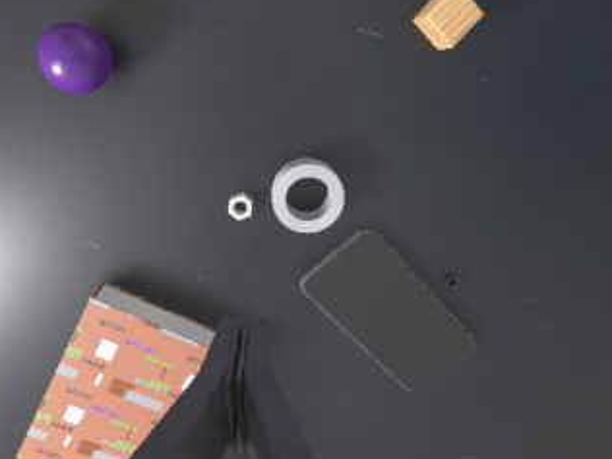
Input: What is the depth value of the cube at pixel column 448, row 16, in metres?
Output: 0.252 metres
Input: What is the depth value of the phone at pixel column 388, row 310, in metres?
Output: 0.345 metres
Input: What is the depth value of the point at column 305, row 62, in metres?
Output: 0.278 metres
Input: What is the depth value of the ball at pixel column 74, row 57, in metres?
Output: 0.231 metres
